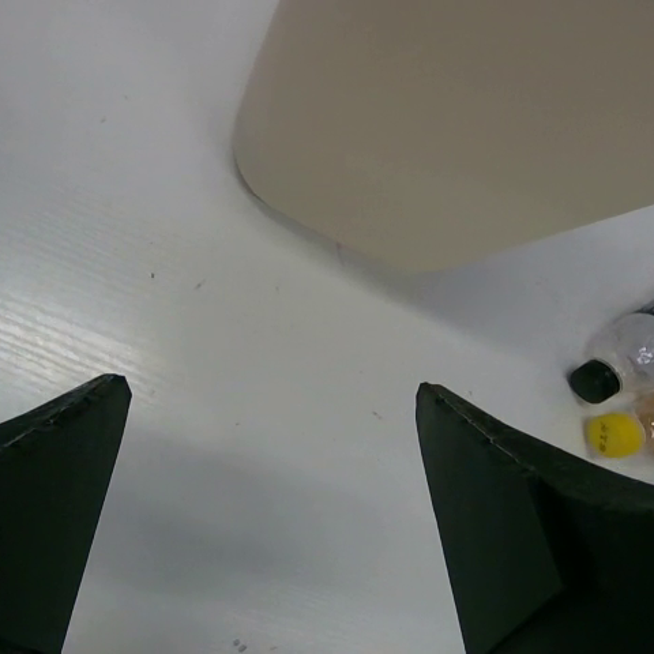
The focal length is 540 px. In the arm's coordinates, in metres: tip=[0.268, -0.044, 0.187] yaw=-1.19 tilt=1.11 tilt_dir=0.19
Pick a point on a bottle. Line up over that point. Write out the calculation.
Bottle: at (649, 346)
Going straight down, the gripper lands at: (170, 412)
Offset right in the image ~ 0.332 m
Offset up in the image ~ 0.052 m
Image right, in the arm's axes = (cos(yaw), sin(yaw)) = (cos(-1.19), sin(-1.19)) = (0.372, -0.928)
Image up, in the arm's axes = (-sin(yaw), cos(yaw)) = (0.928, 0.372)
Move = offset right * image right + offset up * image up = 0.332 * (0.372, -0.928) + 0.052 * (0.928, 0.372) = (0.172, -0.289) m
Target = tip + move = (0.268, -0.044) + (0.172, -0.289) = (0.440, -0.333) m
Distance to move = sqrt(0.172**2 + (-0.289)**2) = 0.336 m
Lined up to begin with (within 0.02 m)? 0.336 >= 0.02, so no
